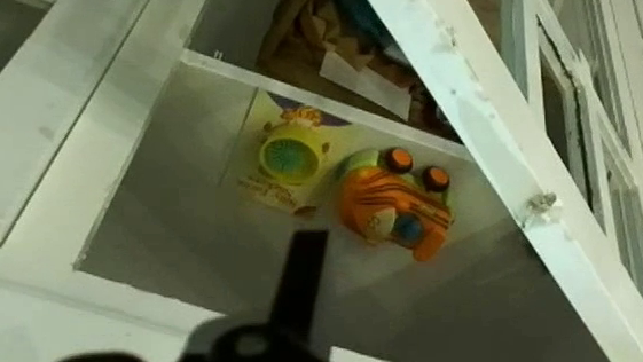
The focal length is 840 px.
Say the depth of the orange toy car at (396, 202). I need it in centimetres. 78.2
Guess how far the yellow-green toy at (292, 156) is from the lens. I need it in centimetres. 80.9
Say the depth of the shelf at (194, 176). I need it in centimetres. 85.6
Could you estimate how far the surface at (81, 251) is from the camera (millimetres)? 579
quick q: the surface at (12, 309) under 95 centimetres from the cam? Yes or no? Yes.
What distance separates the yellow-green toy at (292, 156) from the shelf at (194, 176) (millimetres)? 111
